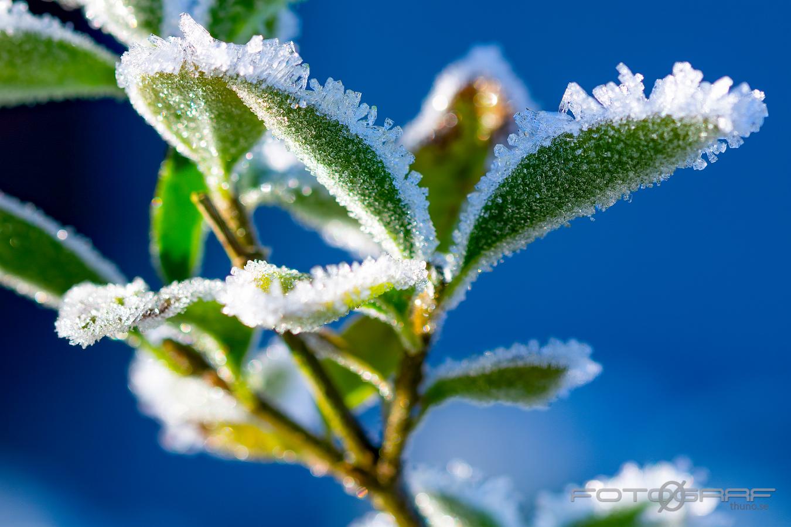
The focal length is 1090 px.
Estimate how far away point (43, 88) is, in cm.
9.6
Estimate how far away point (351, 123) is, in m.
0.073
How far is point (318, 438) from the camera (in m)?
0.099
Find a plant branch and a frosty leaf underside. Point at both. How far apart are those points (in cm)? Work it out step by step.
Plant branch: at (332, 403), depth: about 9.1 cm
Frosty leaf underside: at (576, 182), depth: about 7.3 cm
Difference in the image plane: about 2.4 cm
Depth difference = 9.1 - 7.3 = 1.8 cm
Straight-line distance = sqrt(difference in the image plane^2 + depth difference^2) = sqrt(2.4^2 + 1.8^2) = 3.0 cm
